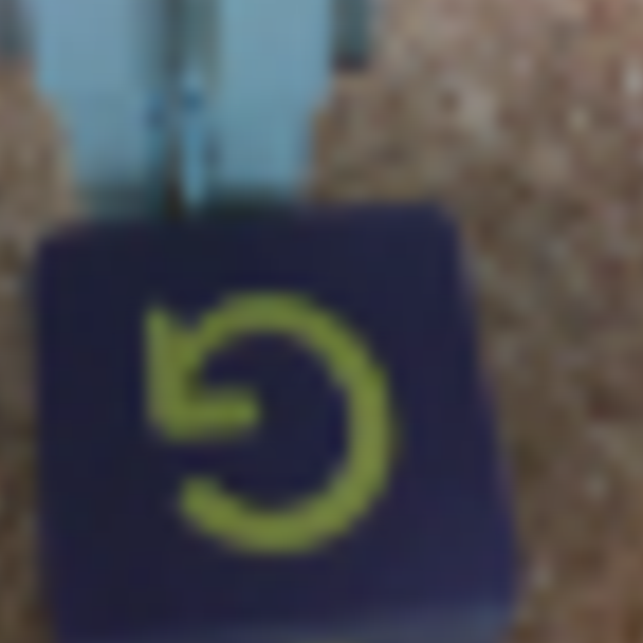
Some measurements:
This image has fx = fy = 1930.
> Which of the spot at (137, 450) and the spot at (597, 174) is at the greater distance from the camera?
The spot at (597, 174).
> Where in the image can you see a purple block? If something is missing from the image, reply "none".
(266, 468)
